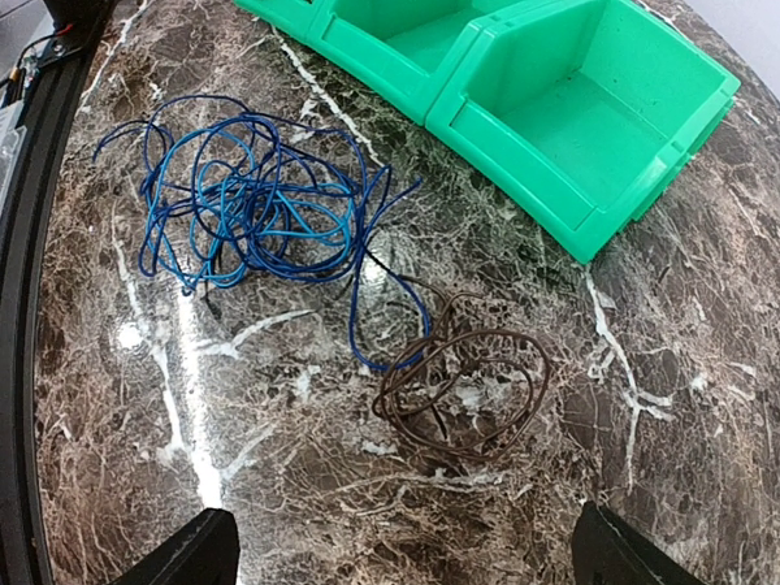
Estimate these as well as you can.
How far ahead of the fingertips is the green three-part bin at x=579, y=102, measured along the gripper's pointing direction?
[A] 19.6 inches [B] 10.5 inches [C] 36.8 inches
[B]
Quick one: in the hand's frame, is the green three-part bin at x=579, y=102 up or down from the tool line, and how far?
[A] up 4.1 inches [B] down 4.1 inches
[A]
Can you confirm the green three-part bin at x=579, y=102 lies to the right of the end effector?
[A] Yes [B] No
[A]
